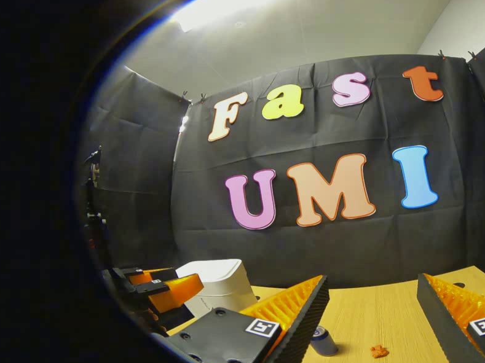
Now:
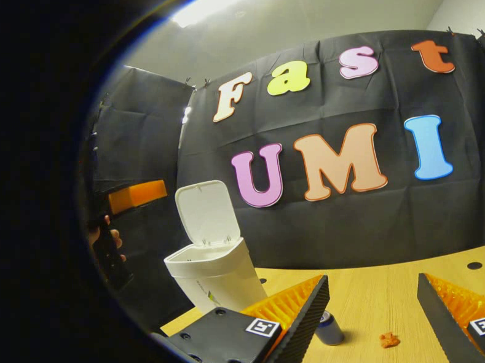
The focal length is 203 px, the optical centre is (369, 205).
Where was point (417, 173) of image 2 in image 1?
[404, 202]
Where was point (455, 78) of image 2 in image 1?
[443, 106]
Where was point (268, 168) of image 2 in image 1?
[262, 193]
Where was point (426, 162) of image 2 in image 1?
[413, 191]
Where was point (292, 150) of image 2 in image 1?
[285, 177]
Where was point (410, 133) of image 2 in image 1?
[398, 163]
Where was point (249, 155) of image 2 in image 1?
[243, 178]
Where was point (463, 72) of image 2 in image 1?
[451, 100]
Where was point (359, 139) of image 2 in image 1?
[350, 169]
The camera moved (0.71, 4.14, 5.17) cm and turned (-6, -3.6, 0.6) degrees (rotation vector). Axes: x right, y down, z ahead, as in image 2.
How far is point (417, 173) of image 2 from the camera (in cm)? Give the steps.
Match in image 1: (404, 202)
Lens distortion: too large to triangulate
Estimated depth ~ 87.9 cm
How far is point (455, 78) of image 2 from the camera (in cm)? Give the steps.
Match in image 1: (443, 106)
Lens distortion: too large to triangulate
Estimated depth ~ 81.9 cm
